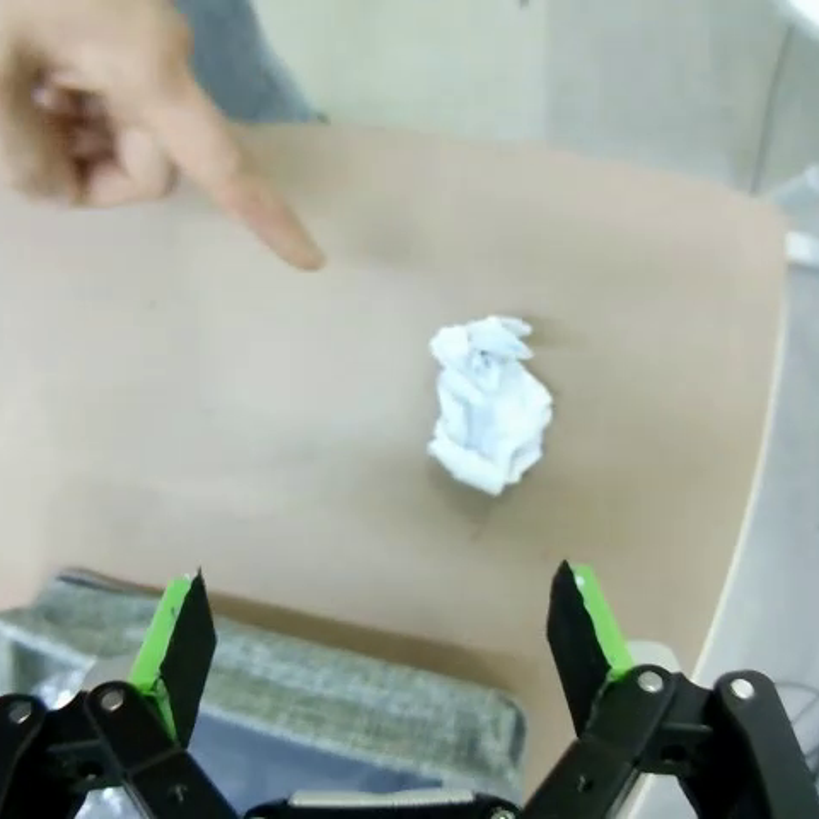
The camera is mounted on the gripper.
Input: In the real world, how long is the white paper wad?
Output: 7.6cm
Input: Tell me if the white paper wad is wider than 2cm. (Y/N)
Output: Y
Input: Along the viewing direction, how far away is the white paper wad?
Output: 25.6cm
